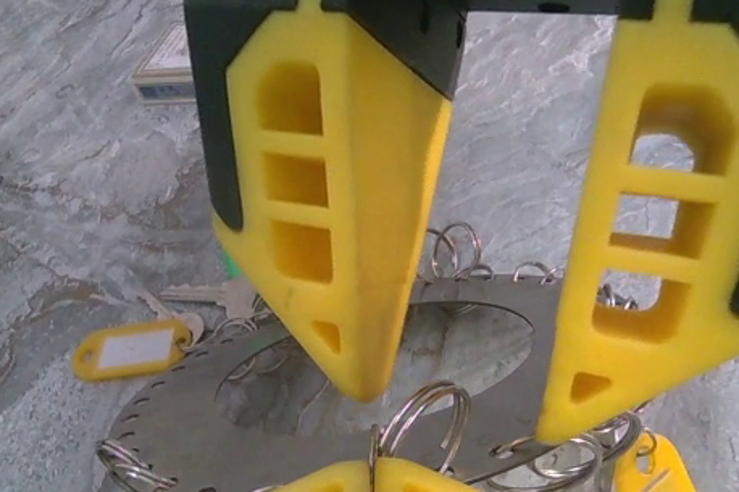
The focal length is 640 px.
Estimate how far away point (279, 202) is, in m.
0.095
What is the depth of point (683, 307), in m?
0.079
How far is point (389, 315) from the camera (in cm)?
11.1
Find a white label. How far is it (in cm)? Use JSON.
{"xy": [149, 347], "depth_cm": 24.3}
